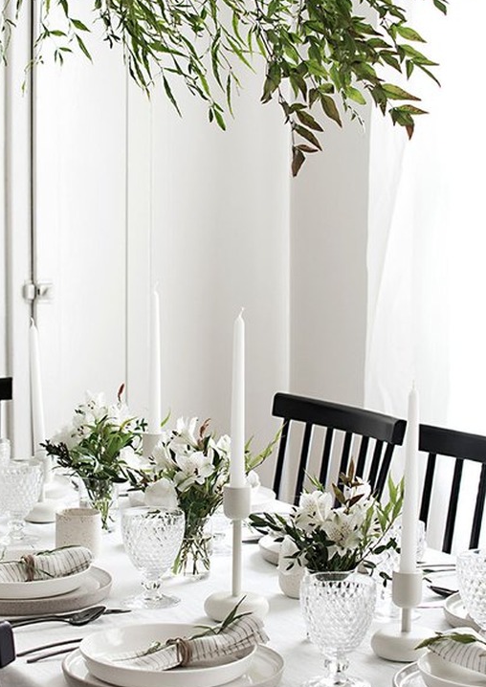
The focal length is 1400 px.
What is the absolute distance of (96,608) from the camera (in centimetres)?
194

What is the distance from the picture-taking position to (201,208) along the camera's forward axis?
4047 mm

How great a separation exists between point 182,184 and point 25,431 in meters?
0.84

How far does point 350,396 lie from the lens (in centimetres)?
390

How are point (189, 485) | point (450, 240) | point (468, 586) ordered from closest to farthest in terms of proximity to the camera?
point (468, 586) → point (189, 485) → point (450, 240)

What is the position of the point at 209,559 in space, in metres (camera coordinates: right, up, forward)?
(-0.05, -0.34, 2.21)

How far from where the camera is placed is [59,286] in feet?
12.6

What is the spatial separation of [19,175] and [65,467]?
5.06 ft

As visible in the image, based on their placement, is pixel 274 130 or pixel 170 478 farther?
pixel 274 130

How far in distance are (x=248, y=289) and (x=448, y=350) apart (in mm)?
968

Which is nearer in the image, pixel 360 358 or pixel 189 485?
pixel 189 485

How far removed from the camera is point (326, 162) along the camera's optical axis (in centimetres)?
397

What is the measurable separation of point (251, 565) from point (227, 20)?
2.18 meters

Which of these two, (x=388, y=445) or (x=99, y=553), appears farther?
(x=388, y=445)

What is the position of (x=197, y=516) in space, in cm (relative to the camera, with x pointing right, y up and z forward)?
(-7, -26, 210)

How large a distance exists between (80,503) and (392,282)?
1.26 meters

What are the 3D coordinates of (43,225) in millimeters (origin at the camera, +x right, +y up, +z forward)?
(-544, 322, 3794)

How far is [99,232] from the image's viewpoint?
3.89 metres

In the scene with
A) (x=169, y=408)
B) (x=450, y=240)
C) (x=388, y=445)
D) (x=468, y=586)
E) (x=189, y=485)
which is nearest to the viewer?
(x=468, y=586)

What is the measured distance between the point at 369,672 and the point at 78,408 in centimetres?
88

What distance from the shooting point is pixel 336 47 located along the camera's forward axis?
1.91 m

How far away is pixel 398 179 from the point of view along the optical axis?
11.2ft

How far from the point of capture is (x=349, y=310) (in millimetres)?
3894
